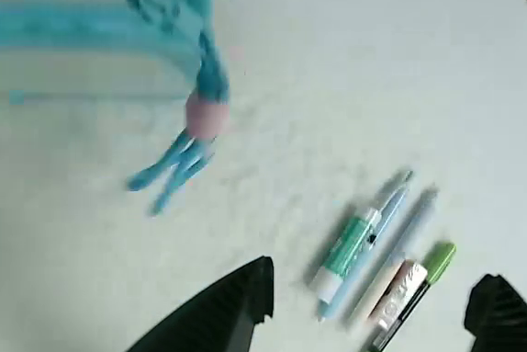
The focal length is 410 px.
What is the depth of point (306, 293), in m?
0.330
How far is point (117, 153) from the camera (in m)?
0.291
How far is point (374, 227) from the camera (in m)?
0.344
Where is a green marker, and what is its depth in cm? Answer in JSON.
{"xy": [438, 260], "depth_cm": 35.8}
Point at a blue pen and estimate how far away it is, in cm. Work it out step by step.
Position in the image: (328, 309)
Opposite edges: (319, 322), (411, 171)
Span in pixels = √((411 − 319)² + (322 − 171)²) = 177 px
Real span ≈ 15.0 cm
Depth = focal length × real span ÷ span in pixels = 410 × 15.0 ÷ 177 = 34.7 cm
